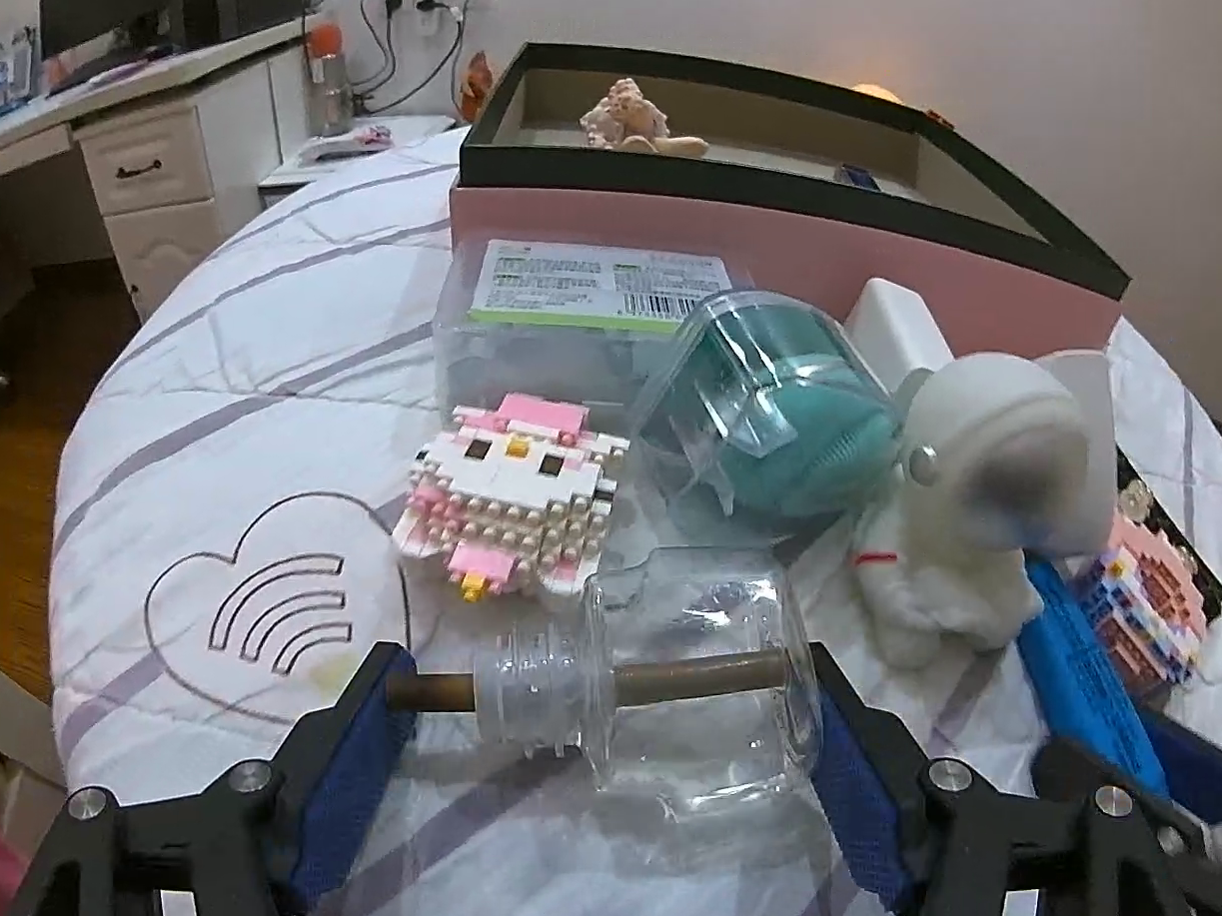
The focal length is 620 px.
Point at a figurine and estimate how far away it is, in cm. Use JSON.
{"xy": [511, 496], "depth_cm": 11.9}
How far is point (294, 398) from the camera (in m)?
0.164
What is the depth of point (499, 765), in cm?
10.6
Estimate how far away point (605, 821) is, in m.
0.100
